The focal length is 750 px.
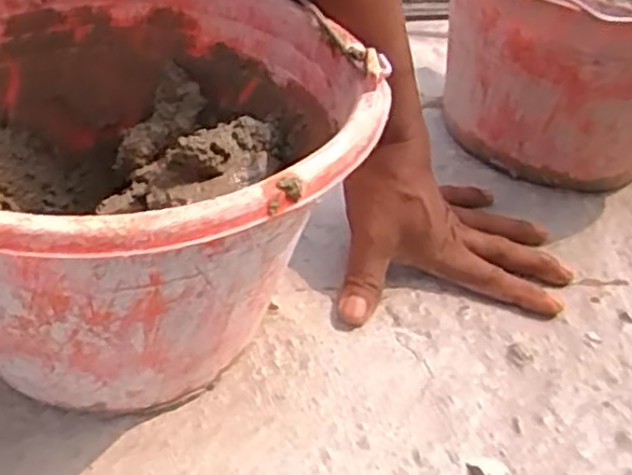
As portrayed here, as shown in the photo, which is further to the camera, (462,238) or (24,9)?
(462,238)

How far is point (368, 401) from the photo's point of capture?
0.409 m

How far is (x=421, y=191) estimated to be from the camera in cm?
46.8

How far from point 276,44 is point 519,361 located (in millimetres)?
229

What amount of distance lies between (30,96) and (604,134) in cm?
39.4

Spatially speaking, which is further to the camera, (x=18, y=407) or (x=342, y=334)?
(x=342, y=334)

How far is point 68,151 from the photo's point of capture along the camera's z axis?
45.1 cm

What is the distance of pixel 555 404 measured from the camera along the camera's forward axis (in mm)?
428

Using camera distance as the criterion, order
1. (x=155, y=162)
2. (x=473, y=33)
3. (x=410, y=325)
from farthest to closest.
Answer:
(x=473, y=33)
(x=410, y=325)
(x=155, y=162)

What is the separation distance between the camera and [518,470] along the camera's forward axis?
0.390 m

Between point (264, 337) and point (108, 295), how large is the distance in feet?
0.509

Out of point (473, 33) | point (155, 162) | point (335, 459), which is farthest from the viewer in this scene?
point (473, 33)

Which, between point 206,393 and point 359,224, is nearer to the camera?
point 206,393

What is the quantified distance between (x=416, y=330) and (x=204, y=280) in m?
0.189

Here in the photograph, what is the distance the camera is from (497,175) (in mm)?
607

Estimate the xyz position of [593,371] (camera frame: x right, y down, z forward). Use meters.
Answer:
(0.158, 0.076, 0.452)

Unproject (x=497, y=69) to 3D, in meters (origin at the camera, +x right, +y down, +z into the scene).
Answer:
(0.130, -0.121, 0.551)

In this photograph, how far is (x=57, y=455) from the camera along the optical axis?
36.9 cm

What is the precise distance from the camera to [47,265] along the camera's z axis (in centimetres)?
27.7

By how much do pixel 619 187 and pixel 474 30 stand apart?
17.6 cm

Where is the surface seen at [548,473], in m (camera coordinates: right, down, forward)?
(0.114, 0.117, 0.391)

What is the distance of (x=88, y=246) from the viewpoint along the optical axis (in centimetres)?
25.1

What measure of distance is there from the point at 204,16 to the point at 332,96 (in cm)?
10.5
